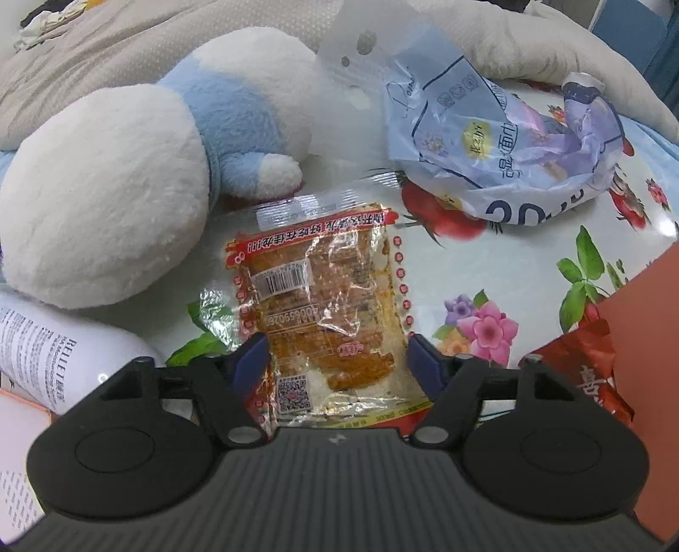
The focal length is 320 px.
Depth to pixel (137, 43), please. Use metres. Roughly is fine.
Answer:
0.21 m.
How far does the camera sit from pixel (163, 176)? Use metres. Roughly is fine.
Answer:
0.11 m.
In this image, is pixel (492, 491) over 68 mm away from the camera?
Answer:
No.
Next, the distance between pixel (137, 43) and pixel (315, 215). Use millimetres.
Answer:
268 mm.
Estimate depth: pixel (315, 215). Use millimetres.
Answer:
176 mm.
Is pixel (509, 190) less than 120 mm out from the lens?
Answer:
No.
